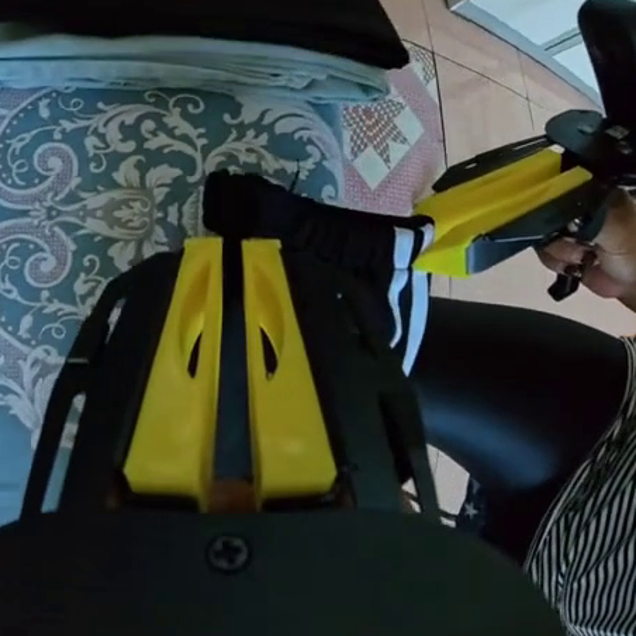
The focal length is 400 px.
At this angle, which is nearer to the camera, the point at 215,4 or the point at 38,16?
the point at 38,16

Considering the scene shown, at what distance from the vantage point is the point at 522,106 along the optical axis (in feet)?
8.177

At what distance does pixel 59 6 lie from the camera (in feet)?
0.892

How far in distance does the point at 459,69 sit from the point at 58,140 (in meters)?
2.508

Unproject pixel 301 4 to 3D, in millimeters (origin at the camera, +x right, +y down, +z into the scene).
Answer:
(-1, -384, 394)

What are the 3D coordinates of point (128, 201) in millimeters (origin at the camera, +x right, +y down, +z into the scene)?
(-237, -145, 443)

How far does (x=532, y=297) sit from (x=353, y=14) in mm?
2367

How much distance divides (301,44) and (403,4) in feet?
6.983

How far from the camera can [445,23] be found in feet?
6.749

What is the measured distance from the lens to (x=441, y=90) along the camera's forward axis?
6.688 ft

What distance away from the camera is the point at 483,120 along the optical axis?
224.1cm

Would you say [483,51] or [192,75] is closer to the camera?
[192,75]

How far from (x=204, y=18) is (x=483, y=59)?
2.688 metres

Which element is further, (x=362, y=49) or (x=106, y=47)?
(x=362, y=49)

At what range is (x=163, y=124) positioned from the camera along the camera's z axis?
452 mm

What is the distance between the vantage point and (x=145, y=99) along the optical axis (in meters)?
0.435

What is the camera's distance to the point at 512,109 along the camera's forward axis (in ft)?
7.945

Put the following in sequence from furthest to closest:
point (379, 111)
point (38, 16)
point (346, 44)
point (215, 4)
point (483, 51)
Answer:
point (483, 51) > point (379, 111) > point (346, 44) > point (215, 4) > point (38, 16)

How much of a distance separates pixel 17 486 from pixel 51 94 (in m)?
0.533

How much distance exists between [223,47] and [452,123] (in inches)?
81.90

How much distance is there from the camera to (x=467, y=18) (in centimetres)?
215.2

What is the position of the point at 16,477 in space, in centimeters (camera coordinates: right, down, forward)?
(-38.2, 23.3, 40.3)

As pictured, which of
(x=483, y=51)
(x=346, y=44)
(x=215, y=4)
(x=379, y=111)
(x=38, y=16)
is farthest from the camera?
(x=483, y=51)
